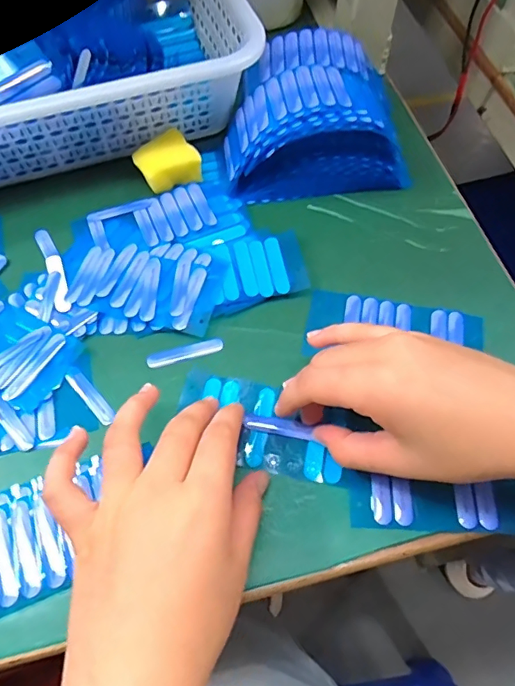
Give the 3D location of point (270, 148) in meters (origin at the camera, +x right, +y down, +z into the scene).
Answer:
(0.009, -0.143, 0.355)

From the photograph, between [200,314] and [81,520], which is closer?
[81,520]

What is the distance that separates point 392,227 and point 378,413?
202 millimetres

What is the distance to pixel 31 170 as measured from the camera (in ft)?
1.27

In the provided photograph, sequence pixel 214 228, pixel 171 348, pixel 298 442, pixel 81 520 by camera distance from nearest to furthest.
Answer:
1. pixel 81 520
2. pixel 298 442
3. pixel 171 348
4. pixel 214 228

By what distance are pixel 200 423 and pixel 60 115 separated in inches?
9.98

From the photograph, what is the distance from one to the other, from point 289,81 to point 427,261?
0.17 meters

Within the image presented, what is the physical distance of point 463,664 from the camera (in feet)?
3.31

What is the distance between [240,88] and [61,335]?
0.829ft

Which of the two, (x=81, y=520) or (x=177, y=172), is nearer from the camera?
(x=81, y=520)

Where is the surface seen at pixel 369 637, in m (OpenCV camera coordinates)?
(0.205, 0.541, 0.889)

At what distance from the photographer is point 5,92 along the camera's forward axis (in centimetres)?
33.9

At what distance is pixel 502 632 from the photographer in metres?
0.97

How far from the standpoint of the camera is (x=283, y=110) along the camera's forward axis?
0.35 metres

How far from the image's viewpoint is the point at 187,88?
0.37m

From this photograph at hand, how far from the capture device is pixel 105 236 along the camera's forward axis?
0.37 m

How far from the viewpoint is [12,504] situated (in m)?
0.28

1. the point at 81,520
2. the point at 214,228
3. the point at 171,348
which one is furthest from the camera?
the point at 214,228

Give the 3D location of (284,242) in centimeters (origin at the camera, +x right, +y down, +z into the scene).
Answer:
(2.0, -7.5, 36.2)

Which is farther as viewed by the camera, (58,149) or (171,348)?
(58,149)

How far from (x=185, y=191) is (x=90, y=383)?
174 millimetres

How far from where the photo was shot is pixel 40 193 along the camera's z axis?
39.7 cm

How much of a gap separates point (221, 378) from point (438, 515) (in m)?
0.15
